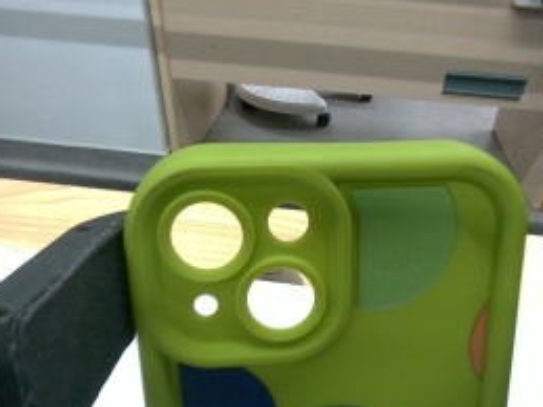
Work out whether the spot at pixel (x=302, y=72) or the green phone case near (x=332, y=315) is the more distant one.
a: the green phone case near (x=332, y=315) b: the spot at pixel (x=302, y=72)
b
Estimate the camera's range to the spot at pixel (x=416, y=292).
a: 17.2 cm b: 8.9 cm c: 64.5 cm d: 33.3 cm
b
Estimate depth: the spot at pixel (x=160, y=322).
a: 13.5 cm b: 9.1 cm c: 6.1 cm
b
